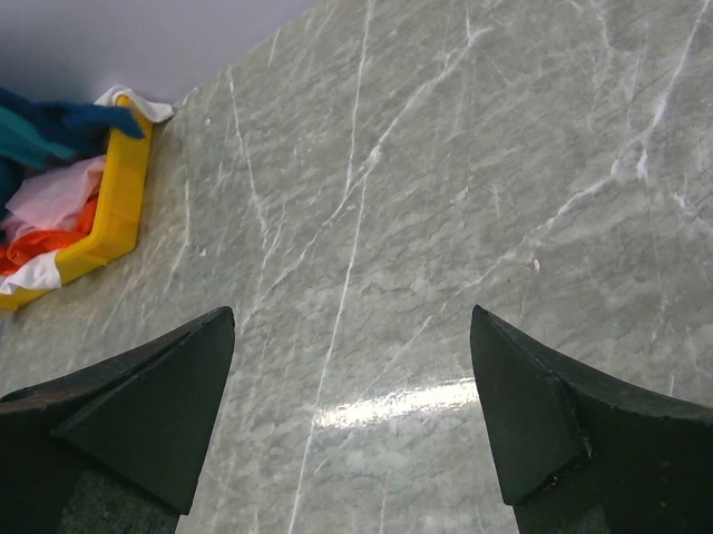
point-to-point distance the surface at 256,328–the surface at 118,315 - 0.253 metres.
depth diff the surface at 118,315 - the surface at 272,480 - 0.201 metres.
closer: the surface at 306,391 or the surface at 247,80 - The surface at 306,391.
nearer the camera, the surface at 628,214 or the surface at 256,328 - The surface at 628,214.
distance camera to the surface at 482,475 - 0.274 metres.
estimated 3D distance, the surface at 272,480 to the surface at 482,475 - 0.176 metres.
